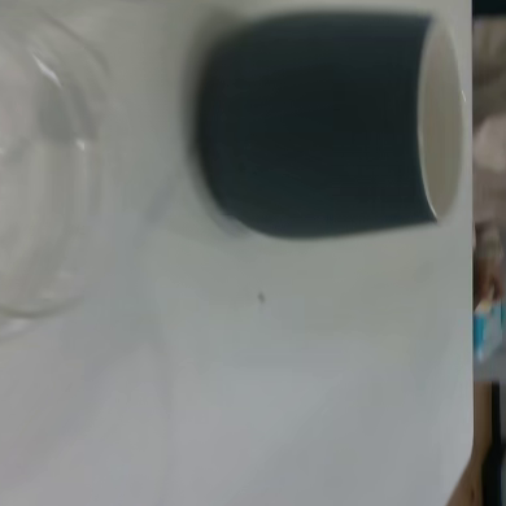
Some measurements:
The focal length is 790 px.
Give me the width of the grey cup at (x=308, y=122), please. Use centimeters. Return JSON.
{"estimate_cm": 11.1}

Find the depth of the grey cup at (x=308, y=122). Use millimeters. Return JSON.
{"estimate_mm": 283}

